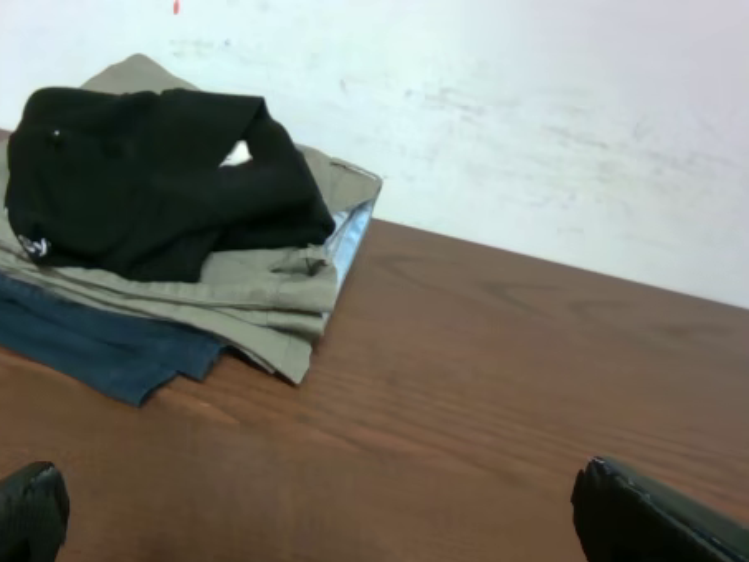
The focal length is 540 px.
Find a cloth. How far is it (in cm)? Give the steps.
Location: (126, 200)
Opposite edges: (9, 183), (316, 187)
Size in the image = √((316 − 9)² + (187 − 183)²) = 307 px
True size ≈ 19.8 cm
Depth = focal length × true size ÷ size in the image = 540 × 19.8 ÷ 307 = 34.8 cm
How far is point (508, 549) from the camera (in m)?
0.287
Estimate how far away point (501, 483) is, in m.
0.325
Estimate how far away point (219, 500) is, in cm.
27.2
